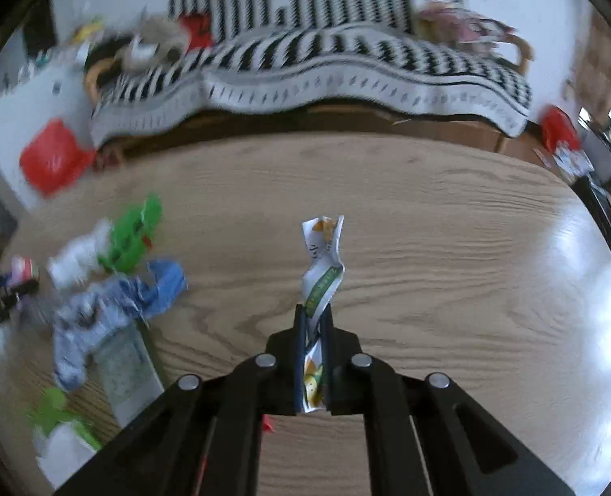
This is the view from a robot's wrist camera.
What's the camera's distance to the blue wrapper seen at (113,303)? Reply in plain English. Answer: The distance between the lens and the blue wrapper seen at (113,303) is 122mm.
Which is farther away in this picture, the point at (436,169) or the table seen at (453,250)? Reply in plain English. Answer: Comparing how far the point at (436,169) and the table seen at (453,250) are from the camera, the farther is the point at (436,169).
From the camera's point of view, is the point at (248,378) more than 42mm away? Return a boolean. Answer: True
